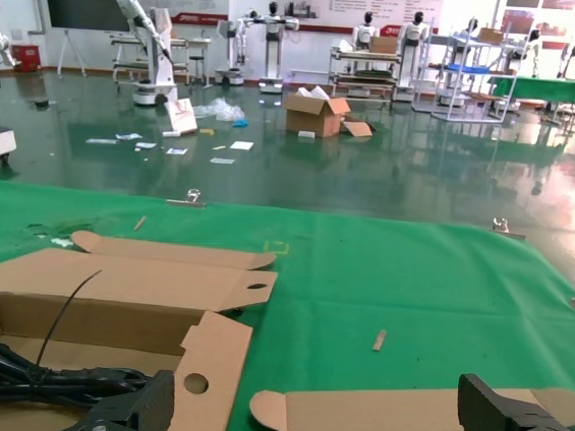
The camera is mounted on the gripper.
Question: Between the point at (x=308, y=17) and the point at (x=358, y=290), which is at greater depth?
Answer: The point at (x=308, y=17).

Question: Need to know if the point at (x=515, y=3) is further from the camera than the point at (x=229, y=346).
Answer: Yes.

Question: farther from camera: the point at (x=495, y=256) or the point at (x=334, y=298)?
Answer: The point at (x=495, y=256).

Question: So how far away from us is the point at (x=353, y=289) in this picture, in centimetres?
Answer: Around 53.8 cm.

